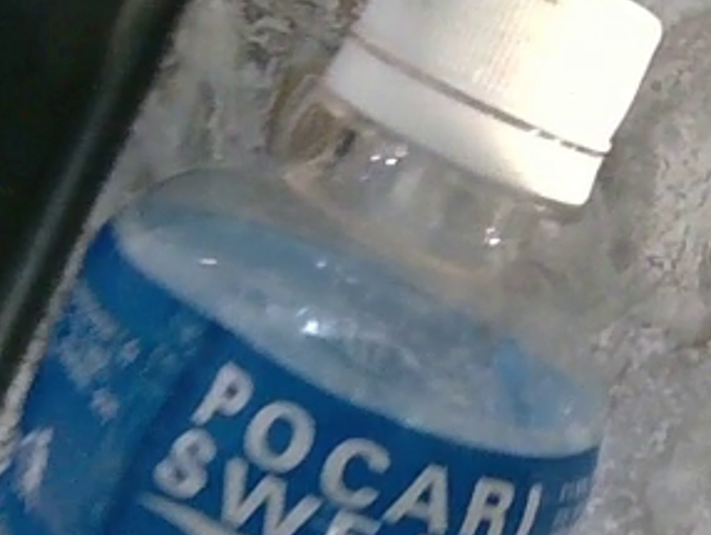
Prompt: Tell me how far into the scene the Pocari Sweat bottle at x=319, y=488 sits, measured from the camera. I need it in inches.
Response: 3.4 inches

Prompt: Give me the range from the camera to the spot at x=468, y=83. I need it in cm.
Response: 10.7 centimeters

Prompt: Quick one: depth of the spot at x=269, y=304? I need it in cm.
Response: 9.2 centimeters

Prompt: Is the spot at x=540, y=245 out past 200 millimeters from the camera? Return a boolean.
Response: false

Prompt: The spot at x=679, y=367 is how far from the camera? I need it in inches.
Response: 5.1 inches

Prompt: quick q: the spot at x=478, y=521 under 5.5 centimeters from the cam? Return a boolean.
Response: false

